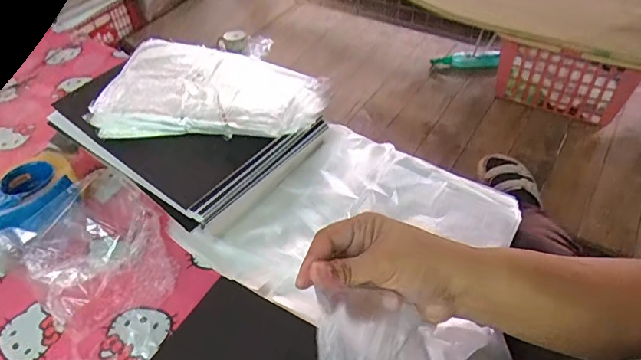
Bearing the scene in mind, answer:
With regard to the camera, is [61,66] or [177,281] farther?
[61,66]

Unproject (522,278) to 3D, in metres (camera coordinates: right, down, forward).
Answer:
(0.150, 0.073, 0.350)

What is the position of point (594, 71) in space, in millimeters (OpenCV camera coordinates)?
(677, -268, 1169)

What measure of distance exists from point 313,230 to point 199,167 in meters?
0.214

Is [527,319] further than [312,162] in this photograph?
No

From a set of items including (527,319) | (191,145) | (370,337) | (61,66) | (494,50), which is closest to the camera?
(370,337)

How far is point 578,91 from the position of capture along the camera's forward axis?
1.254 metres

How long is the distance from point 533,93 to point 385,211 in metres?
0.860

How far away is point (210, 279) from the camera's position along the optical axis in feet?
2.081

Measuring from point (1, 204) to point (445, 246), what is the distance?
63.4 cm

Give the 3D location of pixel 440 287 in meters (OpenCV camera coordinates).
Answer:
(0.087, 0.078, 0.341)

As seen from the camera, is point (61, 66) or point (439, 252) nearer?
point (439, 252)

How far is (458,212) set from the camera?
663 mm

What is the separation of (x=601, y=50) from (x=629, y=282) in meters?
0.922

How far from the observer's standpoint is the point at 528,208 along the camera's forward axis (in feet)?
2.857

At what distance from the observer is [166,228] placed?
682 millimetres

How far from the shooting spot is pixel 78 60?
101.0 cm

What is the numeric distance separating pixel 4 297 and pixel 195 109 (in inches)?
14.39

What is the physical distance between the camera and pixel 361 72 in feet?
4.741

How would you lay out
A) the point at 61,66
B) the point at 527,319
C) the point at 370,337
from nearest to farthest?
the point at 370,337, the point at 527,319, the point at 61,66

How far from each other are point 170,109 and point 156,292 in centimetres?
28.8

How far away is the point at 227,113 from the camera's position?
2.301ft

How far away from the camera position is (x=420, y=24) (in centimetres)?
155.7
